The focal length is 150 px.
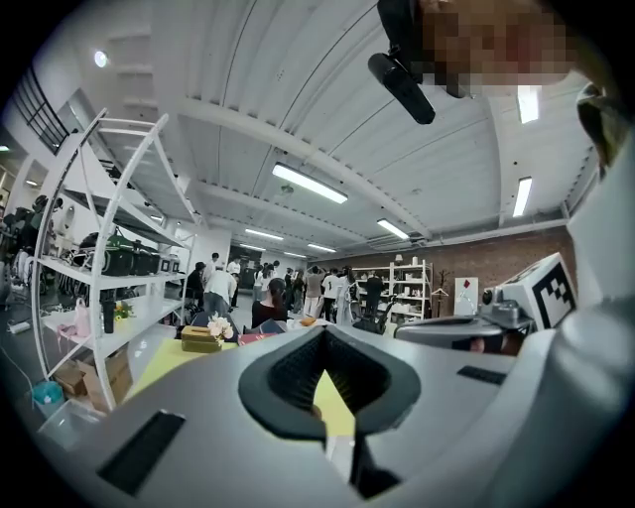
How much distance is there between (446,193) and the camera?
215.6cm

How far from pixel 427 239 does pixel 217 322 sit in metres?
4.915

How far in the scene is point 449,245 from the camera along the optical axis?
11.254 ft

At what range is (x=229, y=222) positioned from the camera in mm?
4609

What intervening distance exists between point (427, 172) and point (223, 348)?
9.955 feet

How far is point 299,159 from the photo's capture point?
2.008 meters

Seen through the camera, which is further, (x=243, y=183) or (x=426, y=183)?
(x=243, y=183)

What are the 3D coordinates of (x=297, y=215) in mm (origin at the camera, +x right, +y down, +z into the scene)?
(-556, -951, 3737)

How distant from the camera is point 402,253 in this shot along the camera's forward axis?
458.8cm

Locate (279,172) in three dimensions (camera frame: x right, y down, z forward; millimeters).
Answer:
(-519, -1061, 1791)

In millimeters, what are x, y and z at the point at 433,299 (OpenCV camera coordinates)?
(3088, 1253, 3394)

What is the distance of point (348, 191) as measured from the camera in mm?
2721

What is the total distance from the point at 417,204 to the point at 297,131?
2630 mm

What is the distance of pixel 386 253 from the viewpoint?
4952mm

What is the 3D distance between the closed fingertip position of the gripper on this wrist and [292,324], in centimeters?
259.2

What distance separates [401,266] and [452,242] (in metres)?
1.606

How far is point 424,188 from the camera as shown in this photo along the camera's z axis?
7.150 feet

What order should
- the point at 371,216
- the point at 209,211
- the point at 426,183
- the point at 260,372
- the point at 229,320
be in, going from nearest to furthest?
the point at 260,372
the point at 229,320
the point at 426,183
the point at 371,216
the point at 209,211

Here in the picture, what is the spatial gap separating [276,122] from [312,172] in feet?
3.228

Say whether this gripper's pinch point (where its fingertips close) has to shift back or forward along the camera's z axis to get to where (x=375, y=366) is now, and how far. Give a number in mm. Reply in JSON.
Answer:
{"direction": "back", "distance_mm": 51}

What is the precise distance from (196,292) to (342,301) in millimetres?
3546

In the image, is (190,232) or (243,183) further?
(190,232)

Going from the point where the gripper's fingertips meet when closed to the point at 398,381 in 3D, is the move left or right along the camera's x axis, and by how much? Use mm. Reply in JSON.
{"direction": "right", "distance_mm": 26}

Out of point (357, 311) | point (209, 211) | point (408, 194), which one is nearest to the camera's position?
point (408, 194)

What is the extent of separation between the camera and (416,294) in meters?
3.548

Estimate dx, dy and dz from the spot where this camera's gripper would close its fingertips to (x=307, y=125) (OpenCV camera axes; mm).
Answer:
(-148, -1558, 1340)

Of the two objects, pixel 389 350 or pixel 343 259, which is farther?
pixel 343 259
